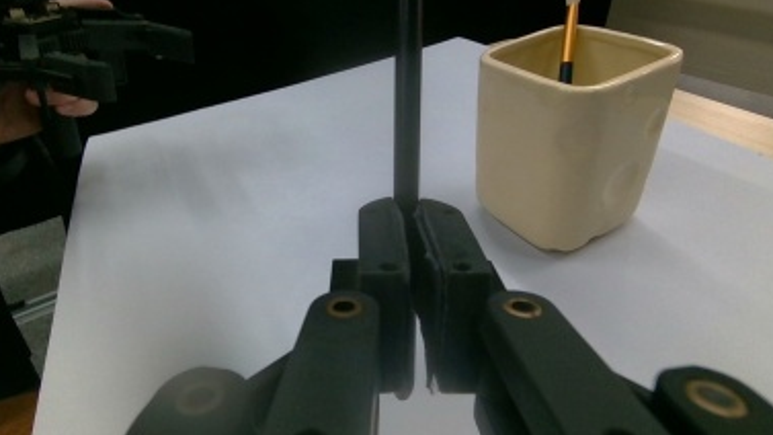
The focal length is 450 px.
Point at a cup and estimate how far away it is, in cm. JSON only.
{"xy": [566, 136], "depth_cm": 21.9}
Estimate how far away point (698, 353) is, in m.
0.21
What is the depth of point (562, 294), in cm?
24.9
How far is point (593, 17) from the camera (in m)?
1.20
